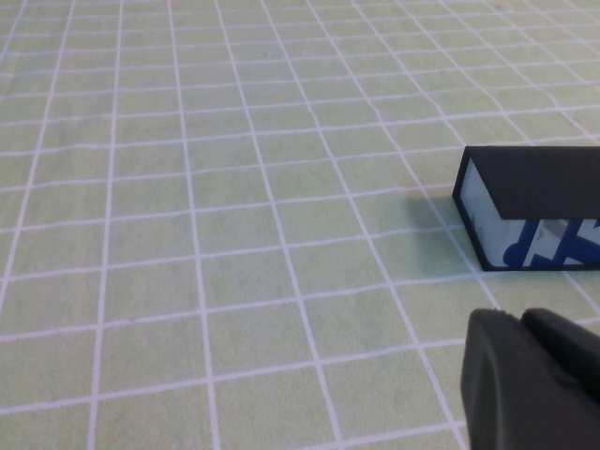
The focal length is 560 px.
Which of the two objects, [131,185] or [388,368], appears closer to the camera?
[388,368]

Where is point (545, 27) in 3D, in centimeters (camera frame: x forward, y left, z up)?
(56.7, -24.7, 20.5)

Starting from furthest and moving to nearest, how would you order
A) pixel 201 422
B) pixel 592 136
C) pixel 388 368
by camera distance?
pixel 592 136 → pixel 388 368 → pixel 201 422

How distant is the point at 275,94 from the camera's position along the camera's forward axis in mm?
452

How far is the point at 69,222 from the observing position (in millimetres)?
327

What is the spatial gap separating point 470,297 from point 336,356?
3.14 inches

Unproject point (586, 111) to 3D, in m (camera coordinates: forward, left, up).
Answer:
(0.439, -0.223, 0.094)

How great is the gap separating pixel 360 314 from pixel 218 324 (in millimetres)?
69

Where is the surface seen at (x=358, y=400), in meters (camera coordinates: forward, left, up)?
(0.241, -0.026, -0.071)

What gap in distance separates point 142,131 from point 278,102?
107 mm

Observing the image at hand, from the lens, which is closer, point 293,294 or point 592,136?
point 293,294

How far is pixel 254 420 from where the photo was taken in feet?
0.766

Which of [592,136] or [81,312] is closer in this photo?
[81,312]

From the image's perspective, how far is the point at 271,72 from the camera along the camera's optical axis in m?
0.481

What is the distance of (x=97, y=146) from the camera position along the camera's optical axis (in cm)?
38.8

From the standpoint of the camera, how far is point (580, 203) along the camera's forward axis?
0.290 meters

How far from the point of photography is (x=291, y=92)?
455 mm

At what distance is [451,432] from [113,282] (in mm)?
177

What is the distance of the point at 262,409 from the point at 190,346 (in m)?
0.047

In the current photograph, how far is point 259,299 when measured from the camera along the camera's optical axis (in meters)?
0.284

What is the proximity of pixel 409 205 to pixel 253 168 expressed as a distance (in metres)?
0.104

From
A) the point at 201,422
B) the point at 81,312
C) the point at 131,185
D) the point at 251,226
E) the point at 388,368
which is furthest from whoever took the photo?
the point at 131,185

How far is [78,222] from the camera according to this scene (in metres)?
0.327
